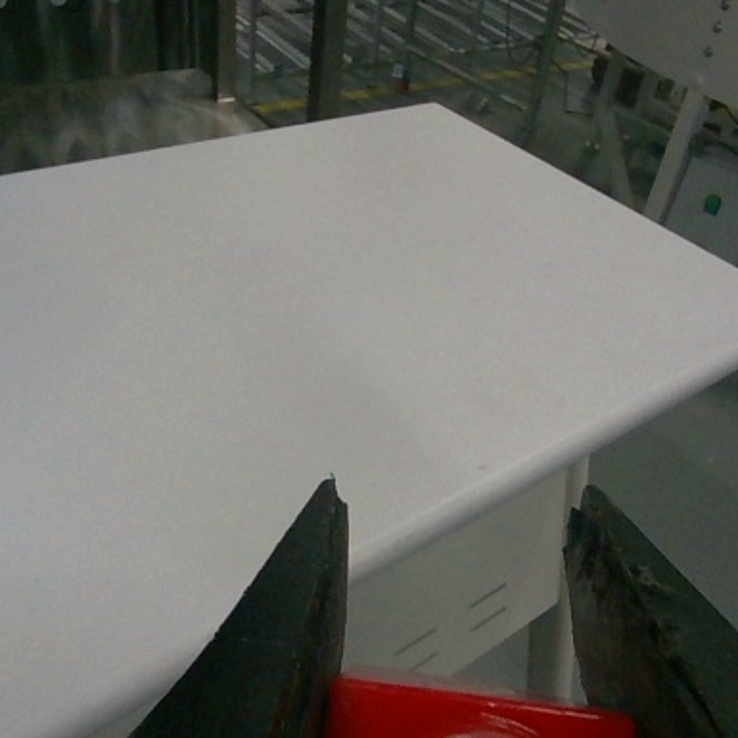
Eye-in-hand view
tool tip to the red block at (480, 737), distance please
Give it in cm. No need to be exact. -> Approx. 3 centimetres.
